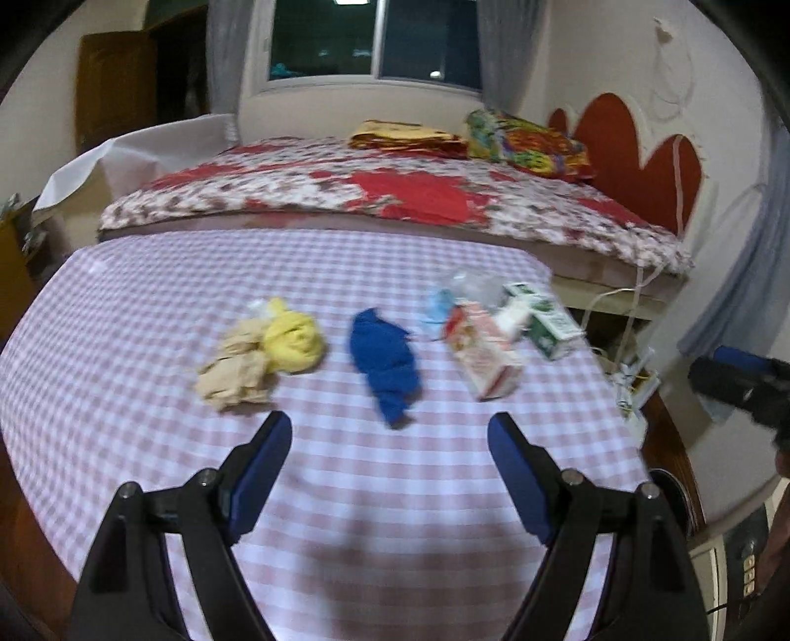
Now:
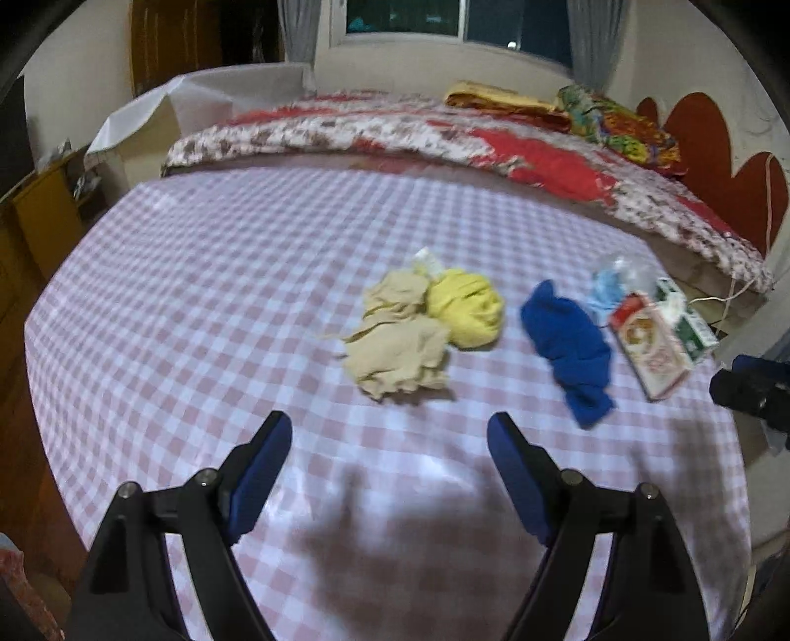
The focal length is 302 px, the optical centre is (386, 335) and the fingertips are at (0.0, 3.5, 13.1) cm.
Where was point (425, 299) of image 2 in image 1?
[259, 338]
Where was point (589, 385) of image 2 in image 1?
[384, 391]
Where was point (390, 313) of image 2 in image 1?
[229, 351]
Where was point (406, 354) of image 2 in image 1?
[231, 378]
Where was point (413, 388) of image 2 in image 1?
[235, 402]
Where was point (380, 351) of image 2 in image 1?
[217, 378]
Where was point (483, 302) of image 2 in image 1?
[298, 335]
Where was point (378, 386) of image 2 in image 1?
[218, 402]
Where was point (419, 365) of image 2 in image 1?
[240, 385]
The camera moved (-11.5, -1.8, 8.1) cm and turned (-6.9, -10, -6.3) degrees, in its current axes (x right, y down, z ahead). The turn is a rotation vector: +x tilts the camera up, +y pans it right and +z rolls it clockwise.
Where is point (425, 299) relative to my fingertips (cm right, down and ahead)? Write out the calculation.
Match in image 1: (259, 338)
Lens distortion: too large to triangulate
Depth by eye ~ 25.2 cm
Right of the camera = (x - centre x) * depth / focal length = (425 - 386) * 25.2 / 302 = 3.3 cm
Down from the camera = (y - centre y) * depth / focal length = (299 - 335) * 25.2 / 302 = -3.0 cm
Offset = (right, down, depth) - fingertips = (3.3, -3.0, 25.2) - (0.0, 3.5, 13.1) = (3.3, -6.5, 12.1) cm
Between the fingers? no
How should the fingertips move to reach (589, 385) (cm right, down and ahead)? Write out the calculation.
Match in image 1: (384, 391)
Lens distortion: too large to triangulate
Depth by eye ~ 19.6 cm
Right of the camera ~ 15.9 cm
Down from the camera ~ 3.9 cm
Offset = (right, down, depth) - fingertips = (15.9, 3.9, 19.6) - (0.0, 3.5, 13.1) = (15.9, 0.4, 6.5) cm
Between the fingers? no
